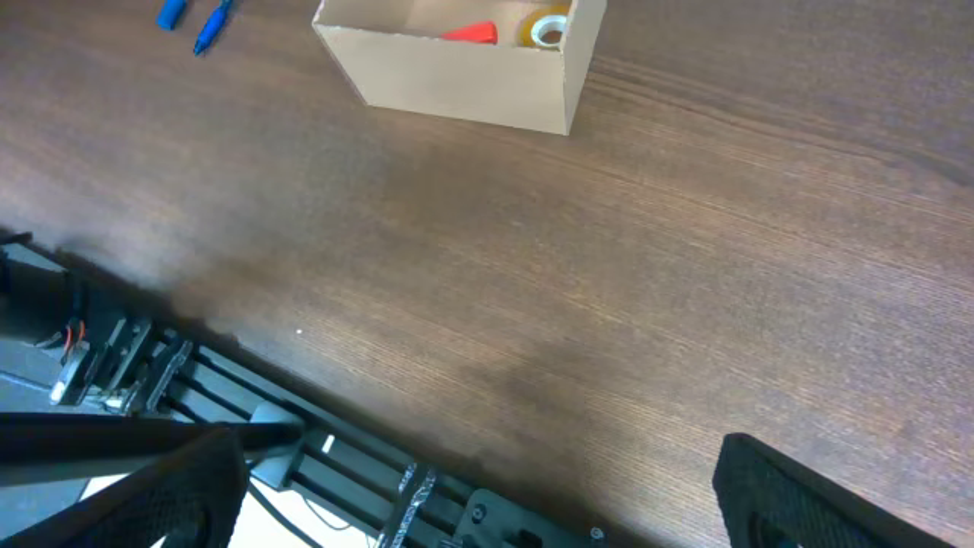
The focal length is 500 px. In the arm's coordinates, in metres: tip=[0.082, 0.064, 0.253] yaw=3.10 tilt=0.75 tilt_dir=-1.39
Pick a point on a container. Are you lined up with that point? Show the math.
Container: pixel (455, 76)
Spot straight below the gripper: (557, 432)
Error right in the image ≈ -0.065 m
Error up in the image ≈ 0.253 m
Image right, in the arm's axes = (cos(yaw), sin(yaw)) = (cos(3.10), sin(3.10)) = (-0.999, 0.042)
Image up, in the arm's axes = (-sin(yaw), cos(yaw)) = (-0.042, -0.999)
Move = error right * image right + error up * image up = -0.065 * (-0.999, 0.042) + 0.253 * (-0.042, -0.999) = (0.054, -0.255) m
Target = tip + move = (0.082, 0.064) + (0.054, -0.255) = (0.136, -0.191) m
Distance to move = sqrt(0.054^2 + (-0.255)^2) = 0.261 m
Lined up (within 0.02 m)? 0.261 >= 0.02, so no
